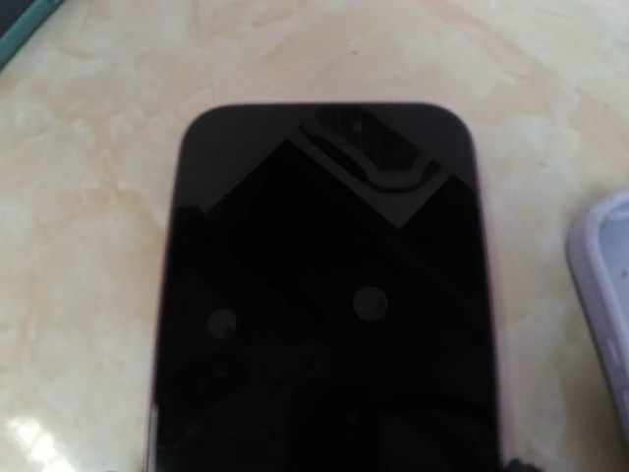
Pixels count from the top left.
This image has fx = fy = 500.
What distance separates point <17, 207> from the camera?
About 0.124 m.
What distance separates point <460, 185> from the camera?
About 0.115 m.
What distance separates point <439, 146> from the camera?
About 0.119 m.
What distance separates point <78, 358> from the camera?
About 0.109 m.
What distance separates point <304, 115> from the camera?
About 0.125 m.
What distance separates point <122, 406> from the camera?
About 0.104 m.
